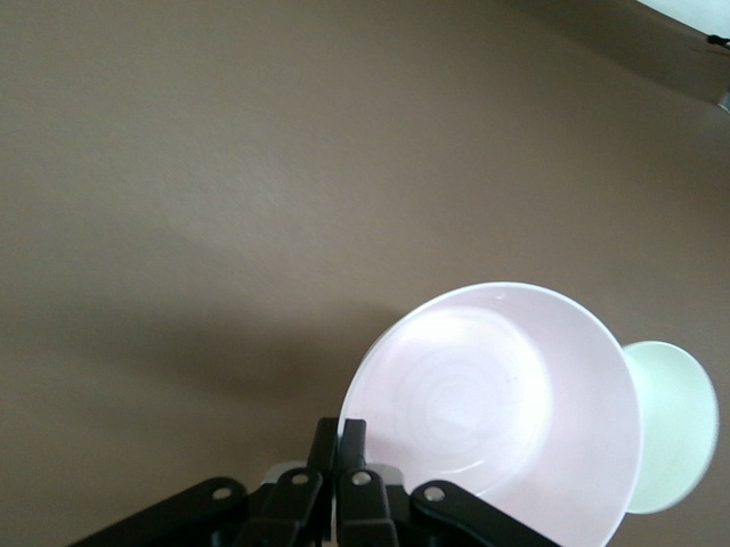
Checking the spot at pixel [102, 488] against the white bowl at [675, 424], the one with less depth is the spot at pixel [102, 488].
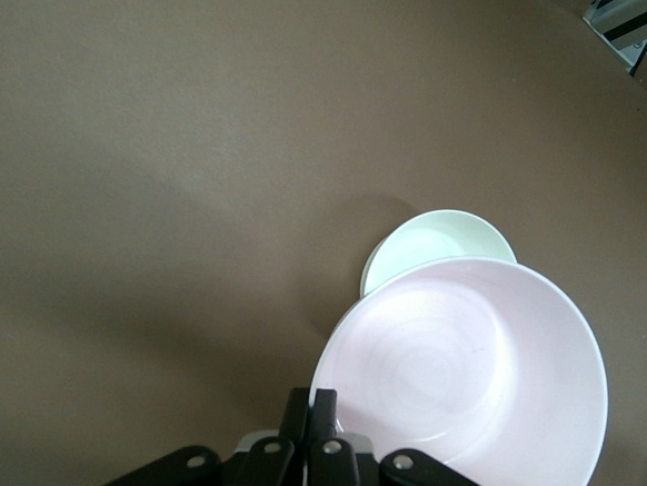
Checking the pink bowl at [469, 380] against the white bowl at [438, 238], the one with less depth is the pink bowl.
